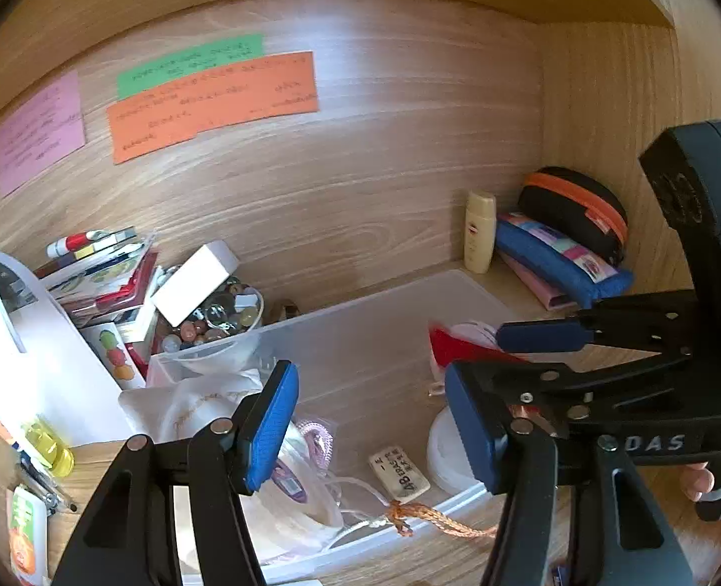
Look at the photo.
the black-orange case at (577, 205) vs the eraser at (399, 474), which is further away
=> the black-orange case
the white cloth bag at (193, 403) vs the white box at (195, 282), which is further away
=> the white box
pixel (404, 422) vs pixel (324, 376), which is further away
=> pixel (324, 376)
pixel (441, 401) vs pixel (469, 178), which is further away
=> pixel (469, 178)
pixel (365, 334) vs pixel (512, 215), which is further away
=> pixel (512, 215)
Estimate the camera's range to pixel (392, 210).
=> about 34.4 cm
